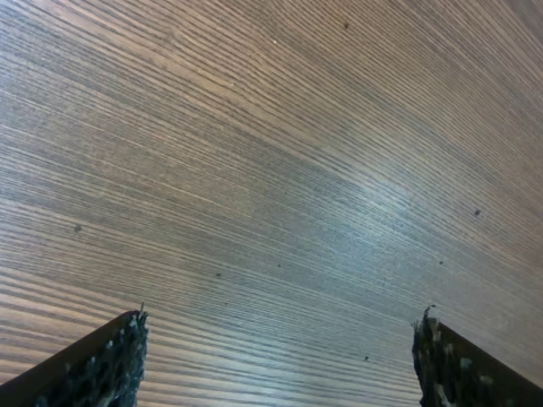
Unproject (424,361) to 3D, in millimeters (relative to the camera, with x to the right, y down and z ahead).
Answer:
(39, 40, 91)

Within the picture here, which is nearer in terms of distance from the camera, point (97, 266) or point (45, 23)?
point (45, 23)

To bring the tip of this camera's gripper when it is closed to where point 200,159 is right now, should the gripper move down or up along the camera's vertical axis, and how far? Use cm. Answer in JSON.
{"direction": "up", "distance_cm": 5.8}

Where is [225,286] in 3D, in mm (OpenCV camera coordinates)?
(-29, 54, 239)

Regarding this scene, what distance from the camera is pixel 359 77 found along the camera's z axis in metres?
0.222

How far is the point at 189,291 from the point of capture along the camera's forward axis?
23.2 centimetres

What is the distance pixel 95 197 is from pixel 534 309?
415 millimetres

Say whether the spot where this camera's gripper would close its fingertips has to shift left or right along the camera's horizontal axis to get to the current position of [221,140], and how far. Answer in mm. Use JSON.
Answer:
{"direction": "left", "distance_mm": 31}

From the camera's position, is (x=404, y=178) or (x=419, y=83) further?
(x=404, y=178)

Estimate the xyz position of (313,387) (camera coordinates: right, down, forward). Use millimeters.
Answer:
(35, 150, 296)

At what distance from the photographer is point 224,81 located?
19.8 cm

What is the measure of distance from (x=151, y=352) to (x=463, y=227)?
251 millimetres

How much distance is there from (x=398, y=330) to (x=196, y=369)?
0.553 feet

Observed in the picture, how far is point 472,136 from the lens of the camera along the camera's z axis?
26.4 cm

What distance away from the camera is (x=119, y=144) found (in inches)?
7.55

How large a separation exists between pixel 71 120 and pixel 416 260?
0.827 ft

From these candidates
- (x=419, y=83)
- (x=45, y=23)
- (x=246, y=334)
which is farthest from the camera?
(x=246, y=334)

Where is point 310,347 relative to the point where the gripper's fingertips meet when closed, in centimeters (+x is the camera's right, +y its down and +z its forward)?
(2.7, 7.7, 18.5)

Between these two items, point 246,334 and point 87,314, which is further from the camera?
point 246,334

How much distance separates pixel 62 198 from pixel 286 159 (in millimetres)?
123

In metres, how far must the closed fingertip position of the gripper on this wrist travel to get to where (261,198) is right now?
0.137

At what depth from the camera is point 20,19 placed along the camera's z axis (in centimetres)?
16.4

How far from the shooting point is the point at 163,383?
0.248m

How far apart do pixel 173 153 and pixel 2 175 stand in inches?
3.17

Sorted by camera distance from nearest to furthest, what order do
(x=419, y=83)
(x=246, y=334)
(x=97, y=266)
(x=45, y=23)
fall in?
1. (x=45, y=23)
2. (x=97, y=266)
3. (x=419, y=83)
4. (x=246, y=334)

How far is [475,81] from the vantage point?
0.250m

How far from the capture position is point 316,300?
10.49 inches
